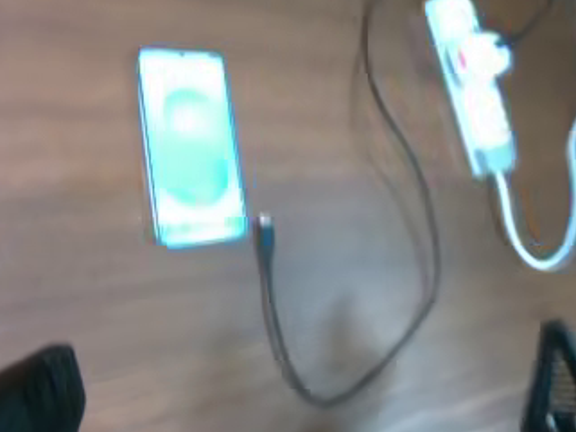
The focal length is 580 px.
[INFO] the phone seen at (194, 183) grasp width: 0.070 meters
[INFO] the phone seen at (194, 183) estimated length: 0.151 meters
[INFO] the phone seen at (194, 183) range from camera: 0.438 meters
